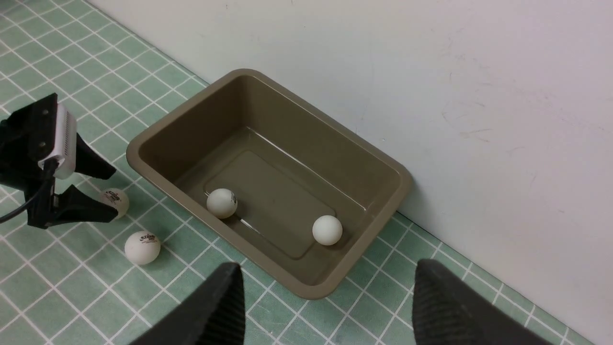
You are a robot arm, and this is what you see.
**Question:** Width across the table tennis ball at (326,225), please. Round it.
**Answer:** 4 centimeters.

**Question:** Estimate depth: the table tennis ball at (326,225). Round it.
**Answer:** 57 centimeters.

